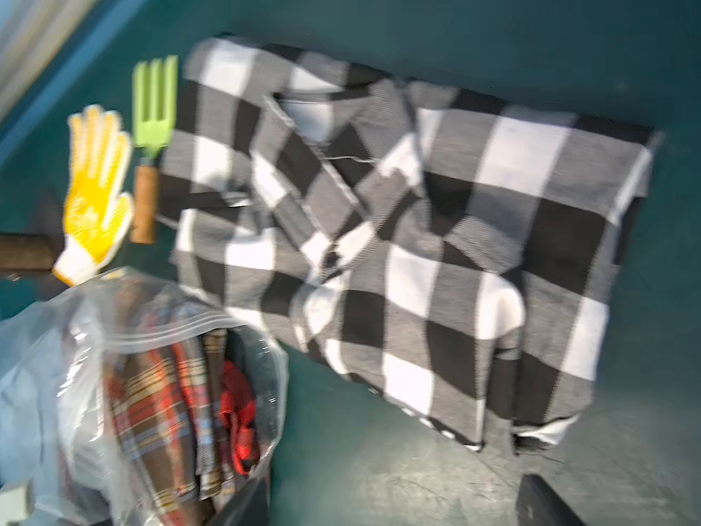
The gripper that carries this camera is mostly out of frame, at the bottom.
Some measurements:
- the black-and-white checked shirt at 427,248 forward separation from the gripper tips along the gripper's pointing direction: 14.6 cm.
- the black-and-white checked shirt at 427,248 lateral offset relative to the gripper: Right 2.5 cm.
